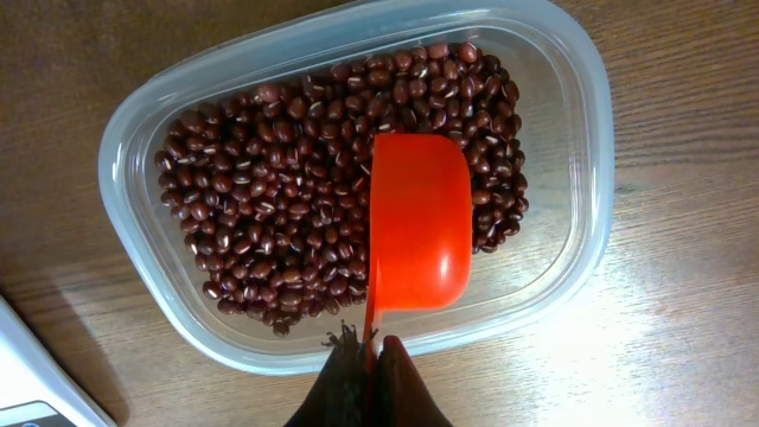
Q: Distance of the white scale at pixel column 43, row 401 from the gripper fingertips, in cm? No need to be exact. Leave out the unit.
A: 25
